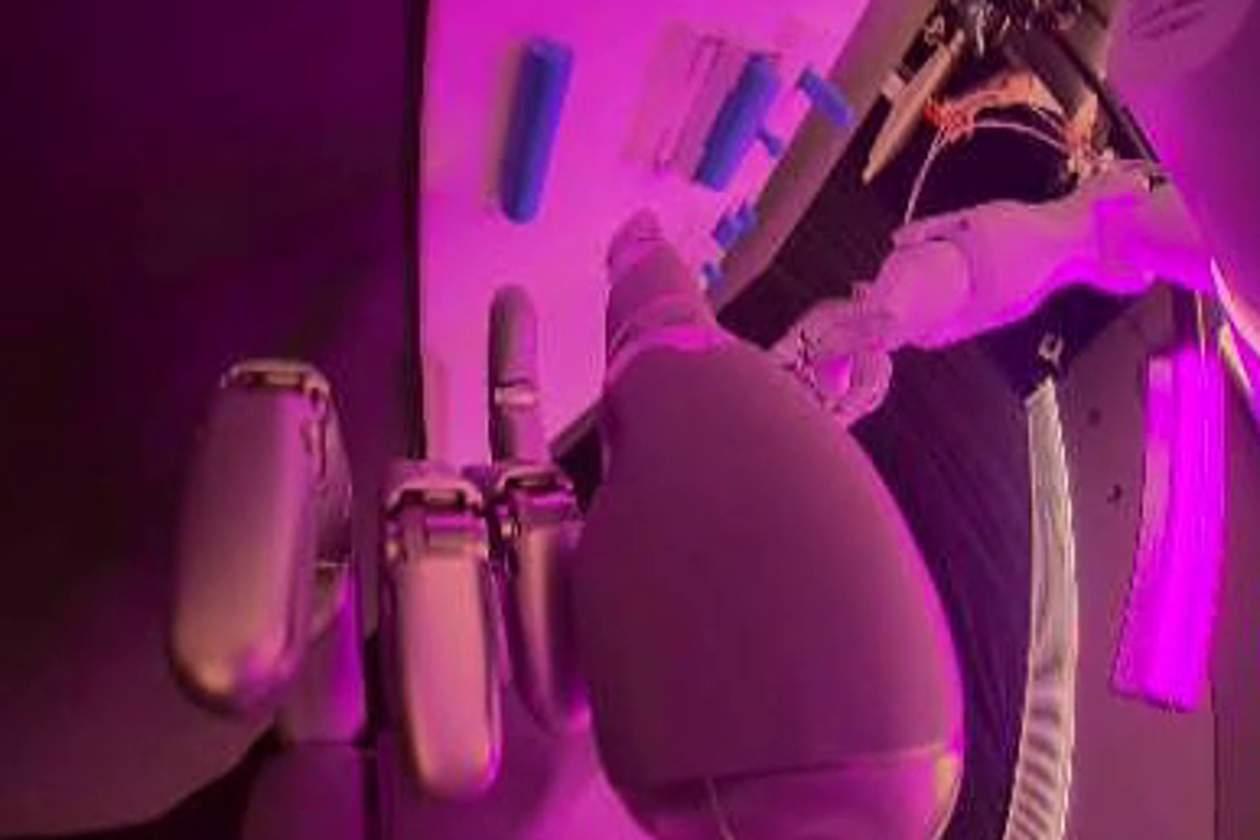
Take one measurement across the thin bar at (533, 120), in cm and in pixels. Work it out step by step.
Actual size ≈ 4.9 cm
Edge pixels: (511, 217), (552, 43)
Apparent size = √((552 - 511)² + (217 - 43)²) = 179 px
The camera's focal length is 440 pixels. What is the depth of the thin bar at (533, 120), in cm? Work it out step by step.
Depth = focal length × actual size / apparent size = 440 × 4.9 / 179 = 12.0 cm
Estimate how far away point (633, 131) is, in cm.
18.5
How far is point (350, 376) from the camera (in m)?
0.152
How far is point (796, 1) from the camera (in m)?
0.195
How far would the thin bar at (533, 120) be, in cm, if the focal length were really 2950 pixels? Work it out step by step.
Depth = focal length × actual size / apparent size = 2950 × 4.9 / 179 = 80.8 cm
